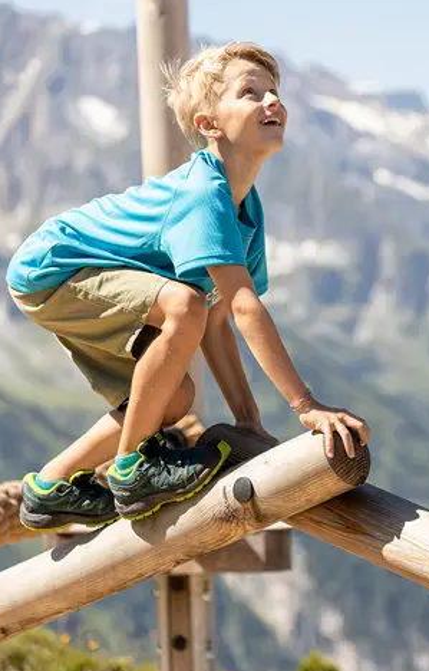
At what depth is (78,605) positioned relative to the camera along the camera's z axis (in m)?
3.51

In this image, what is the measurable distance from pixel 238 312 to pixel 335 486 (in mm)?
470

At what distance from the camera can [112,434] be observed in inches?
141

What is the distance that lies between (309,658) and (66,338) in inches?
235

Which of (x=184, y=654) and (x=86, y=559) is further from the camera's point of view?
(x=184, y=654)

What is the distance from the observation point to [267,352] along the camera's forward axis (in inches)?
123

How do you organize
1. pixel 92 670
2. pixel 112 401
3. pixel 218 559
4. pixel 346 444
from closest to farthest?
pixel 346 444
pixel 112 401
pixel 218 559
pixel 92 670

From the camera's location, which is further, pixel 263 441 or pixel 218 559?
pixel 218 559

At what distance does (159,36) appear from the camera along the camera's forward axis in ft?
17.2

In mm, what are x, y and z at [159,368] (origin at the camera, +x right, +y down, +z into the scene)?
(-136, 82, 3280)

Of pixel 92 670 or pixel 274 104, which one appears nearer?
pixel 274 104

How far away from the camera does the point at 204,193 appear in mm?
3261

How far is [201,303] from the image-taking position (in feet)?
10.7

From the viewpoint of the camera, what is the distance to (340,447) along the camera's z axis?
3.03 m

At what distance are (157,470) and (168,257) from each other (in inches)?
22.0

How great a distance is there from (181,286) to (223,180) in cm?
29

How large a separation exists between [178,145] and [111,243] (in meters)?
1.81

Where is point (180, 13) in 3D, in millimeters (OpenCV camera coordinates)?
(-139, -1290, 5250)

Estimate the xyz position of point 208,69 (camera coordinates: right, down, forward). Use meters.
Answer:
(-0.02, -0.70, 3.46)

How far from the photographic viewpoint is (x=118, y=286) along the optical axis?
338 centimetres

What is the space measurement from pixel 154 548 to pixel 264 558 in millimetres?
1818

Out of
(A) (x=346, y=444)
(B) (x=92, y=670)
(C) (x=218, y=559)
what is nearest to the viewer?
(A) (x=346, y=444)

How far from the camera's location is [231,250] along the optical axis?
3201 millimetres
